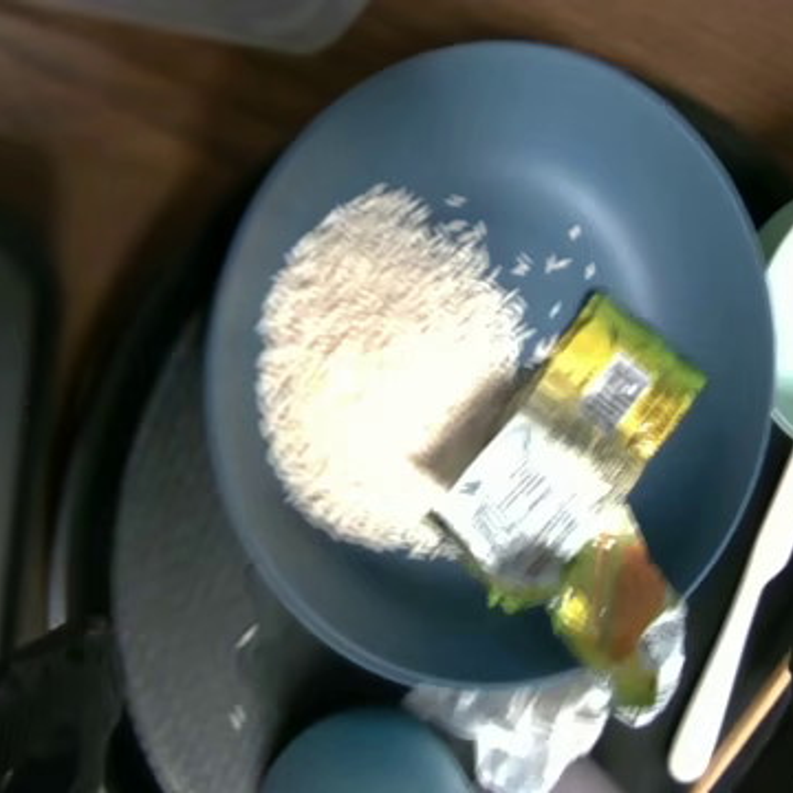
How far does the hand have to reach forward to get level with the dark blue bowl located at x=509, y=124? Tell me briefly.
Answer:
0.188 m along the approach axis.
For alignment with the dark blue bowl located at x=509, y=124, how much vertical motion in the tool frame does the gripper need? Tell me briefly.
Answer:
About 0.049 m up.
Is the rice located at x=393, y=331 beyond where the jaws end up after a 0.1 m advance along their pointing direction? (Y/N)
Answer:
Y
How far left or right should I steer the arm to line up with the dark blue bowl located at x=509, y=124? Tell me briefly.
Answer:
About 0.018 m right.
